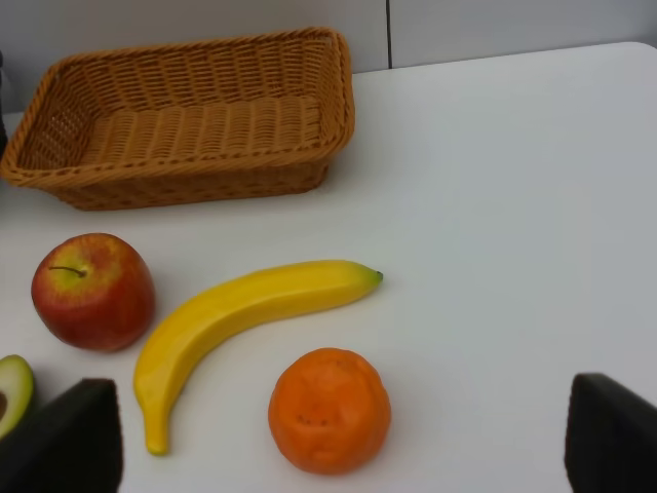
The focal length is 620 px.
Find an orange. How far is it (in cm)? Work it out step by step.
Location: (329, 412)
Endpoints: (301, 357), (356, 468)
Size in the image = √((356 − 301)² + (468 − 357)²) = 124 px
Actual size ≈ 7.2 cm
Depth = focal length × actual size ÷ size in the image = 620 × 7.2 ÷ 124 = 36.0 cm
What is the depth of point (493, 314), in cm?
45.5
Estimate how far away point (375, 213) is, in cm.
53.5
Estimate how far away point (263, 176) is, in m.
0.522
